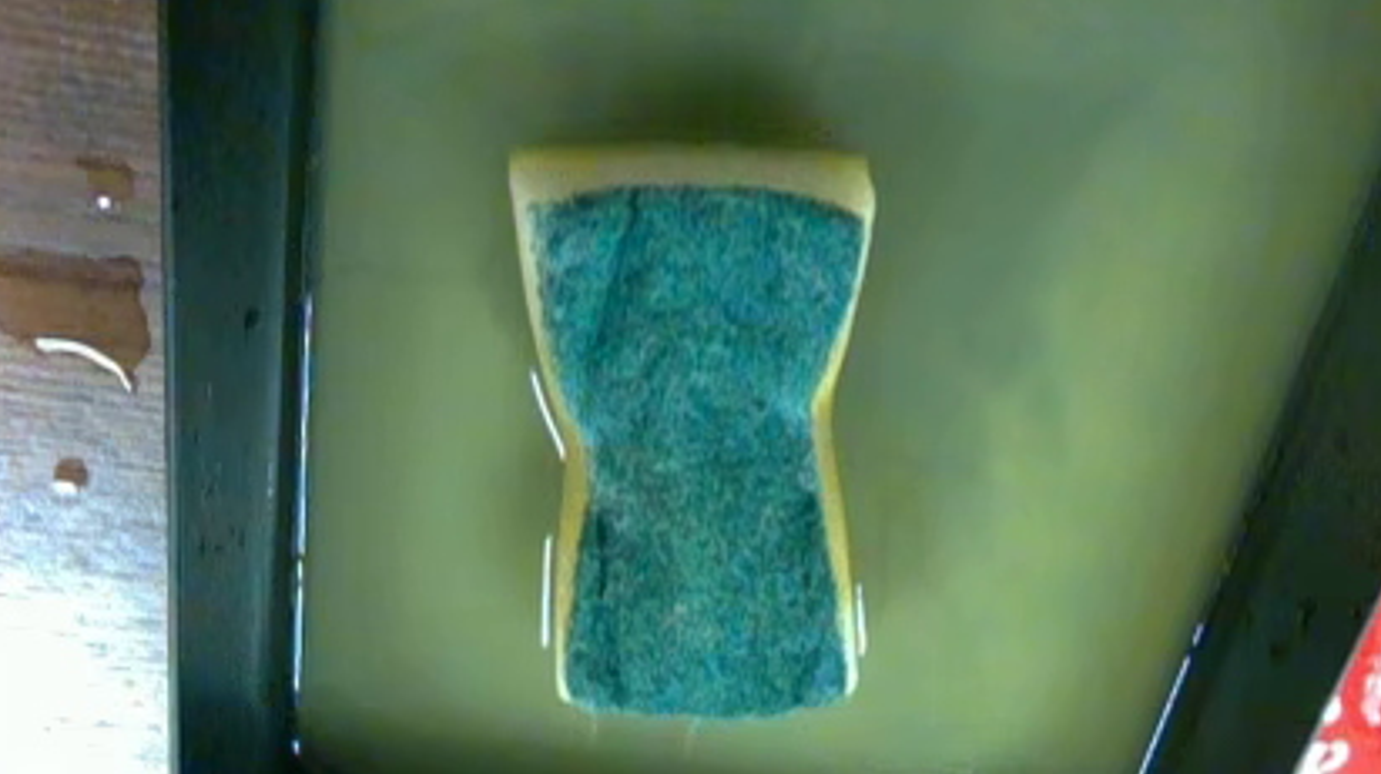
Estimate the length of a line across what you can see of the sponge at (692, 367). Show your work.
Actual size ≈ 9.2 cm
Edge pixels: (692, 149), (692, 715)
Apparent size = 715 − 149 = 566 px
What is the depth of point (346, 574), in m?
0.198
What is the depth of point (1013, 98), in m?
0.175
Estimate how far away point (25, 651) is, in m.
0.205
